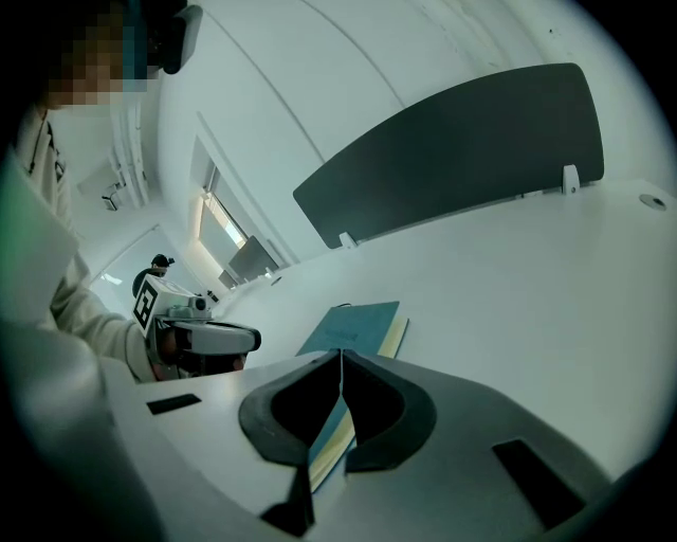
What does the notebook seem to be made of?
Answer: It seems to be made of paper with a teal cover.
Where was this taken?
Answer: It appears to be an indoor office-like room with white walls.
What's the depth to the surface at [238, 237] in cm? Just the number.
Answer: 144.0
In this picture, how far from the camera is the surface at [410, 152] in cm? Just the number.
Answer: 27.6
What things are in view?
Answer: A book, a white desk, a dark divider, gripper jaws, another handheld device with a black and white marker, a window and two people are in view.
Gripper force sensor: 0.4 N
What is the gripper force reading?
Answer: The gripper force sensor reads 0.4 N.
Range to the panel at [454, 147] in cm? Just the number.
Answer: 22.8
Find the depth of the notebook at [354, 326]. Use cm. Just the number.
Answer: 19.9
